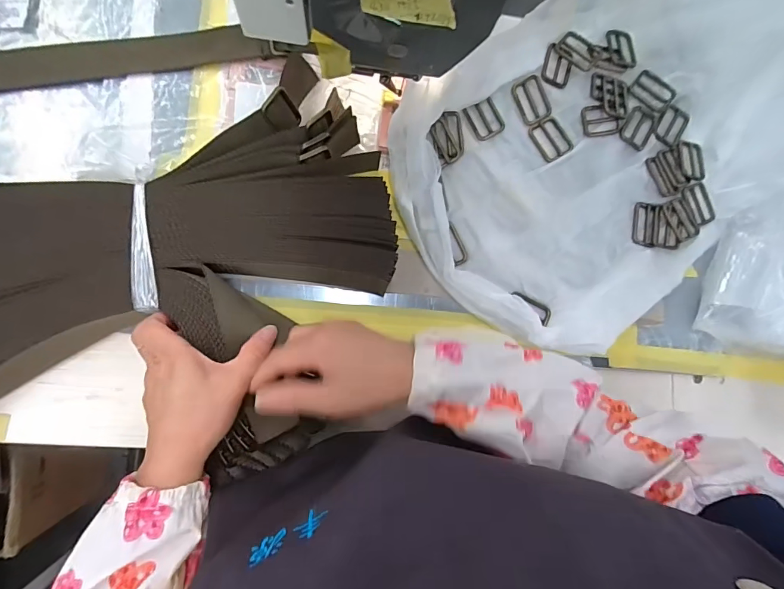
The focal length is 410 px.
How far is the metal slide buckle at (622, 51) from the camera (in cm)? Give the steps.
Edge pixels: (616, 29), (625, 69)
True span: about 4.2 cm
Apparent span = sqrt((625 - 616)^2 + (69 - 29)^2) = 41 px
Depth = focal length * true span / apparent span = 410 * 4.2 / 41 = 42.0 cm
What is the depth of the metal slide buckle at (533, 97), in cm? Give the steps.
Edge pixels: (522, 80), (541, 121)
True span: about 4.6 cm
Apparent span = sqrt((541 - 522)^2 + (121 - 80)^2) = 45 px
Depth = focal length * true span / apparent span = 410 * 4.6 / 45 = 41.9 cm
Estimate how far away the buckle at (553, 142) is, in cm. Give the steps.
Edge pixels: (539, 121), (561, 156)
True span: about 4.2 cm
Apparent span = sqrt((561 - 539)^2 + (156 - 121)^2) = 41 px
Depth = focal length * true span / apparent span = 410 * 4.2 / 41 = 42.0 cm
